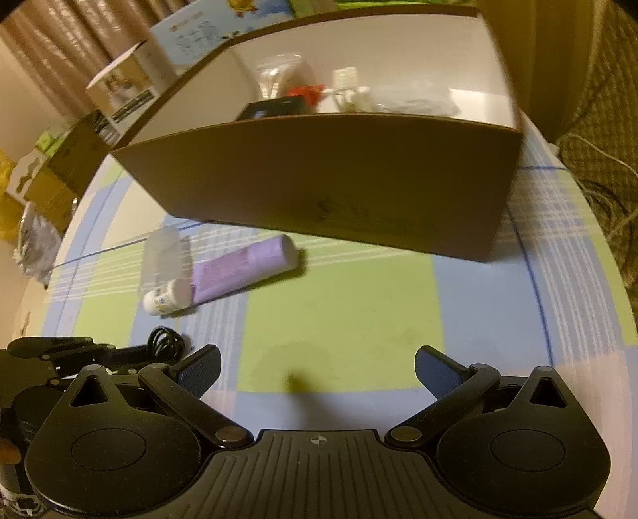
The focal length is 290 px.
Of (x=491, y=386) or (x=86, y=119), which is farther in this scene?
(x=86, y=119)

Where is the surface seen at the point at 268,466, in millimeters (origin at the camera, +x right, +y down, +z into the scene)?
(-9, 36, 48)

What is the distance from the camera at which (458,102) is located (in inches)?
10.83

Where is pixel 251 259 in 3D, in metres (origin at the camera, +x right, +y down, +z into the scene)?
(-0.051, -0.014, 0.227)

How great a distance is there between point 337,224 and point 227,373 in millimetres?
142

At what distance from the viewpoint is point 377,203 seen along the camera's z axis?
0.18m

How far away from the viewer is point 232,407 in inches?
7.91

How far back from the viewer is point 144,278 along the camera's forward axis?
0.29 metres

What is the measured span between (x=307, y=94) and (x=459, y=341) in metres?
0.33

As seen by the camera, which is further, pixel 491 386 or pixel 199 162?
pixel 199 162

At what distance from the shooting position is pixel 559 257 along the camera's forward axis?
17.3cm

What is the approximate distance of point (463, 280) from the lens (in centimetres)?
19.4

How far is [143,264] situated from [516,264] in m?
0.37

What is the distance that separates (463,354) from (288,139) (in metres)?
0.17

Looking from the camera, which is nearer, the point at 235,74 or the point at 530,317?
the point at 530,317

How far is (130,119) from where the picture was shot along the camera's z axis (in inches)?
18.62

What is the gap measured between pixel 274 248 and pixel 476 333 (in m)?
0.15

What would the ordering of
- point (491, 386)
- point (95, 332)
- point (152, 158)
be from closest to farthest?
point (491, 386)
point (152, 158)
point (95, 332)

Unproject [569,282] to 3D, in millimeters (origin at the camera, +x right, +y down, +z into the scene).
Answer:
(185, 4, 162)

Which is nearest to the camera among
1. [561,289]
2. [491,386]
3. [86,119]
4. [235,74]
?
[491,386]

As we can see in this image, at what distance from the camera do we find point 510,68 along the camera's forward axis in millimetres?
465

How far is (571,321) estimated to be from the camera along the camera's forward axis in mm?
151

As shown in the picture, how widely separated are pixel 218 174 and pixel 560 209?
284 millimetres
